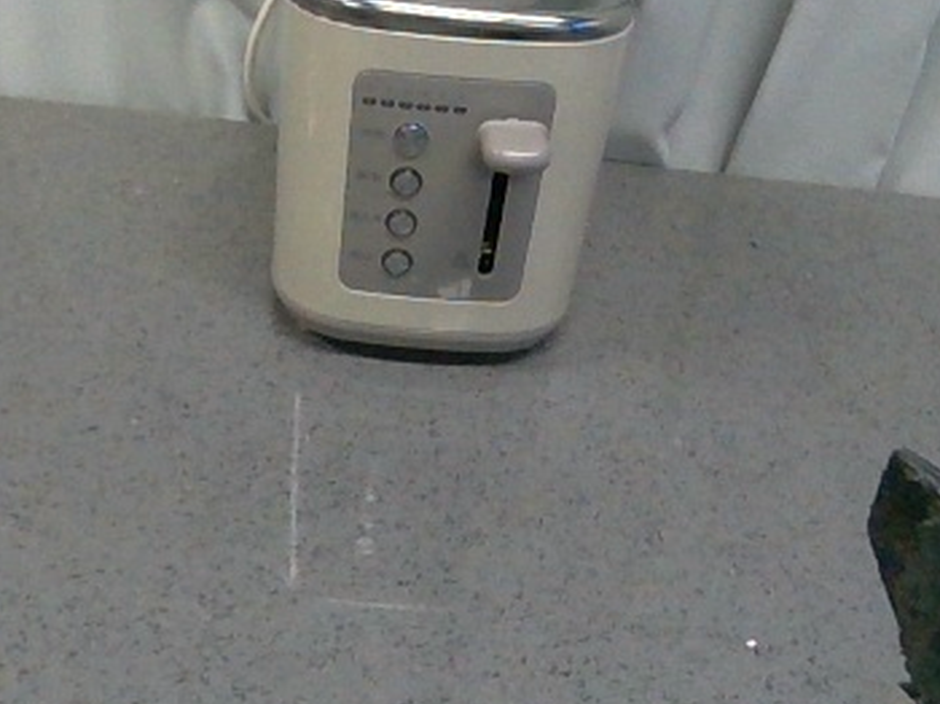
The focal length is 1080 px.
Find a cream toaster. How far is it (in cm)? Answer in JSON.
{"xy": [455, 6], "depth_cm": 43.0}
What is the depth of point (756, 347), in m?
0.559
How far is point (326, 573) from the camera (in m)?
0.415
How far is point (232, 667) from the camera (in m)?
0.378
